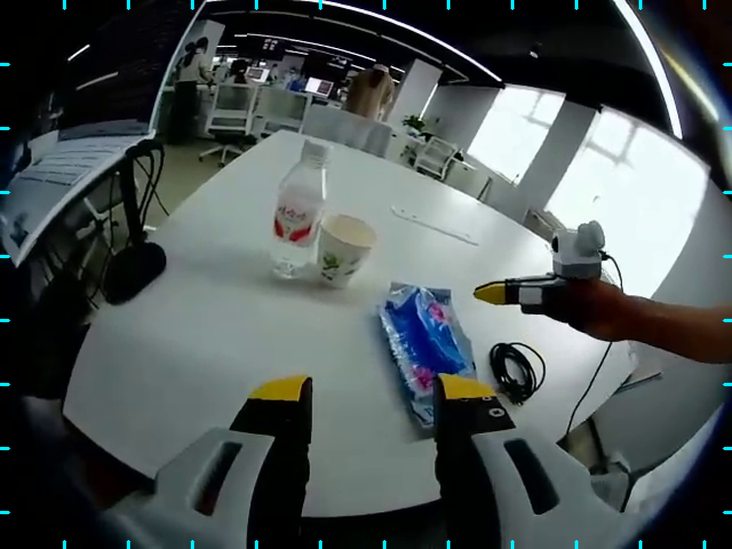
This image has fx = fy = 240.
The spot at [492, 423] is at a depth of 3 in.
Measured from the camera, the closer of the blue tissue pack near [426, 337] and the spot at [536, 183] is the blue tissue pack near [426, 337].
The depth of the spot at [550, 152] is 92 in.
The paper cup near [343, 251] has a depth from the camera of 11 in.
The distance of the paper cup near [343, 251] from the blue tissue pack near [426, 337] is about 6 in.
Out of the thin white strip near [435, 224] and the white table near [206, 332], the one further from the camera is the thin white strip.
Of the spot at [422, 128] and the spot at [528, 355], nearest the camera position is the spot at [528, 355].
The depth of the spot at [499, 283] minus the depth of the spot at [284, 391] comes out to 8 in.
